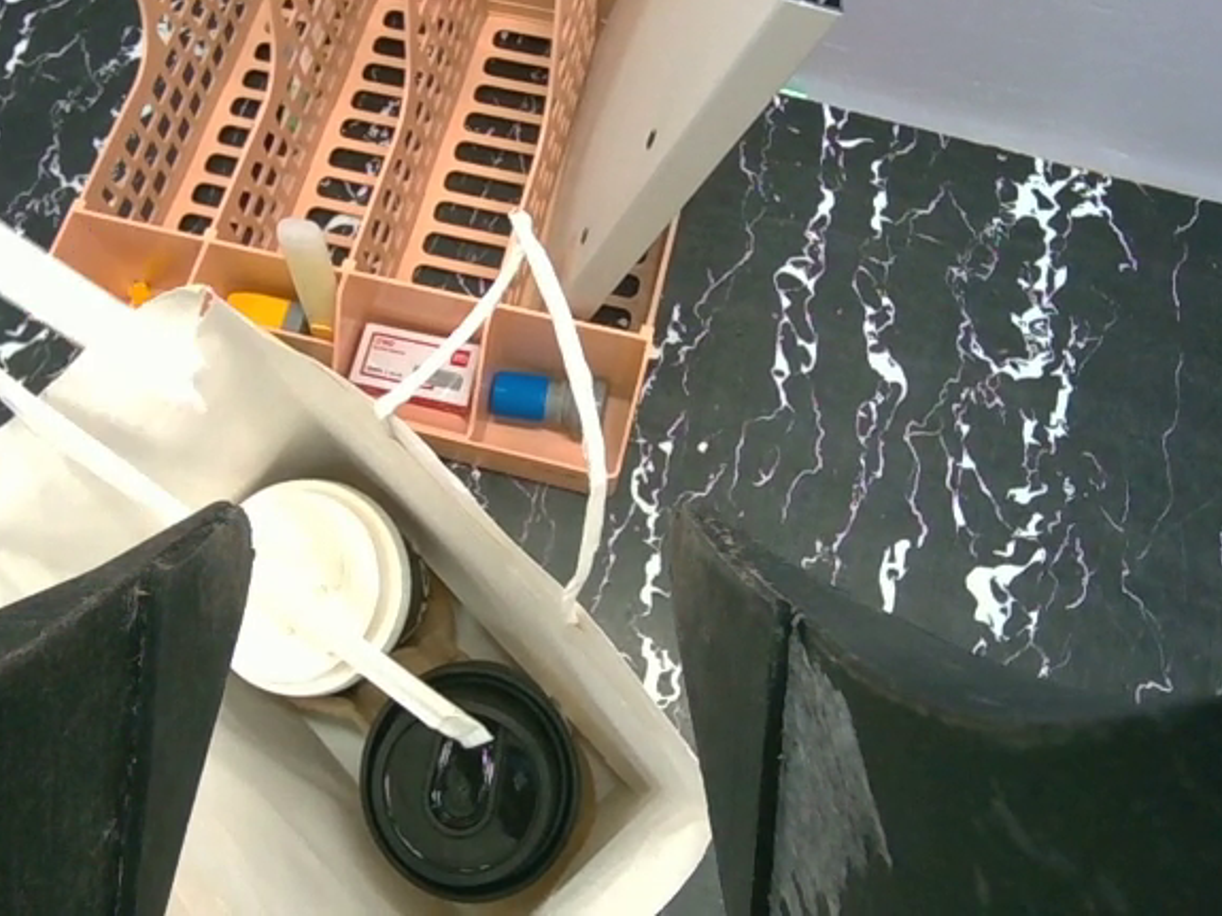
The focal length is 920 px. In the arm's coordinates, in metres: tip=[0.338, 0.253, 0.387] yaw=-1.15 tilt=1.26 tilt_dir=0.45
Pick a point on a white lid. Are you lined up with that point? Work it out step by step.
White lid: at (332, 566)
Going straight down, the gripper lands at: (523, 677)
Gap right in the picture ≈ -0.077 m
Gap up in the picture ≈ 0.043 m
Picture right, in the arm's axes = (cos(yaw), sin(yaw)) = (cos(-1.15), sin(-1.15)) = (0.408, -0.913)
Picture up, in the arm's axes = (-sin(yaw), cos(yaw)) = (0.913, 0.408)
Move = gap right × picture right + gap up × picture up = -0.077 × (0.408, -0.913) + 0.043 × (0.913, 0.408) = (0.008, 0.088) m
Target = tip + move = (0.338, 0.253) + (0.008, 0.088) = (0.346, 0.341) m
Length of the move = √(0.008² + 0.088²) = 0.088 m
Lined up (within 0.02 m)? 0.088 ≥ 0.02, so no
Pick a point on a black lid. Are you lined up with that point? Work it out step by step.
Black lid: at (470, 808)
Going straight down, the gripper lands at: (523, 677)
Gap right in the picture ≈ -0.021 m
Gap up in the picture ≈ -0.047 m
Picture right, in the arm's axes = (cos(yaw), sin(yaw)) = (cos(-1.15), sin(-1.15)) = (0.408, -0.913)
Picture up, in the arm's axes = (-sin(yaw), cos(yaw)) = (0.913, 0.408)
Move = gap right × picture right + gap up × picture up = -0.021 × (0.408, -0.913) + (-0.047) × (0.913, 0.408) = (-0.051, 0.000) m
Target = tip + move = (0.338, 0.253) + (-0.051, 0.000) = (0.287, 0.253) m
Length of the move = √((-0.051)² + 0.000²) = 0.051 m
Lined up (within 0.02 m)? 0.051 ≥ 0.02, so no
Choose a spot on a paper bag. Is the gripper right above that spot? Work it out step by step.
Paper bag: at (20, 521)
Going straight down, the gripper lands at: (523, 677)
Gap right in the picture ≈ -0.150 m
Gap up in the picture ≈ 0.037 m
Picture right, in the arm's axes = (cos(yaw), sin(yaw)) = (cos(-1.15), sin(-1.15)) = (0.408, -0.913)
Picture up, in the arm's axes = (-sin(yaw), cos(yaw)) = (0.913, 0.408)
Move = gap right × picture right + gap up × picture up = -0.150 × (0.408, -0.913) + 0.037 × (0.913, 0.408) = (-0.027, 0.152) m
Target = tip + move = (0.338, 0.253) + (-0.027, 0.152) = (0.311, 0.405) m
Length of the move = √((-0.027)² + 0.152²) = 0.154 m
Lined up (within 0.02 m)? 0.154 ≥ 0.02, so no
